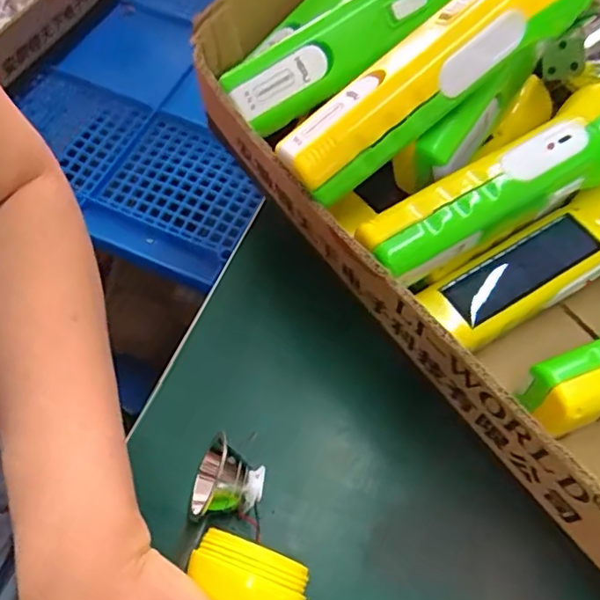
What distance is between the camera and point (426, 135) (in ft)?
0.98

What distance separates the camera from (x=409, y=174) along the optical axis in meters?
0.32

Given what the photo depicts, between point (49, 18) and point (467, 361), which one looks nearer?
point (467, 361)

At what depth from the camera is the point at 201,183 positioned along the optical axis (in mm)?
641

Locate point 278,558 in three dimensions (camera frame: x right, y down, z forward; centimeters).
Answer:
(-0.9, 10.6, 23.1)

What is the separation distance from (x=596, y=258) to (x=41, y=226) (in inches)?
11.59

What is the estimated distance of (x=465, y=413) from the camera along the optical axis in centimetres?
29.0

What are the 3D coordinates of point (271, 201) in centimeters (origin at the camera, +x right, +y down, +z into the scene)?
(-1.8, -6.0, 36.3)

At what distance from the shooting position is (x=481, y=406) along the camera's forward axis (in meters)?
0.27

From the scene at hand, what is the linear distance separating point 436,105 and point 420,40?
0.105 feet

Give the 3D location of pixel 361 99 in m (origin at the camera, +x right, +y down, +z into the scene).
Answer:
(0.029, -0.096, 0.291)

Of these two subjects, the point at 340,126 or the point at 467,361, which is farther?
the point at 340,126

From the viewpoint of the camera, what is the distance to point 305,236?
34.7 cm

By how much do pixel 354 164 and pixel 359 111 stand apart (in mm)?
25

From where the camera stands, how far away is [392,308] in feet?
0.94

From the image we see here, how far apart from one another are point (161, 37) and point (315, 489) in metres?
0.65

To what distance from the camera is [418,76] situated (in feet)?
0.95

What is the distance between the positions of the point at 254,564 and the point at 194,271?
0.38 m

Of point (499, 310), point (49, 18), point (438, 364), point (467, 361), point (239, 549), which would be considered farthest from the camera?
point (49, 18)

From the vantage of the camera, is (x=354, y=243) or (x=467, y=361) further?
(x=354, y=243)

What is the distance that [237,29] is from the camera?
1.242 feet

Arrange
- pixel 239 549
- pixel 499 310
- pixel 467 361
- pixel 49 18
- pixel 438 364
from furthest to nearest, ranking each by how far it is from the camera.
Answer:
pixel 49 18
pixel 499 310
pixel 438 364
pixel 467 361
pixel 239 549

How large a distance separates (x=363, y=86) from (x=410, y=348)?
0.13 metres
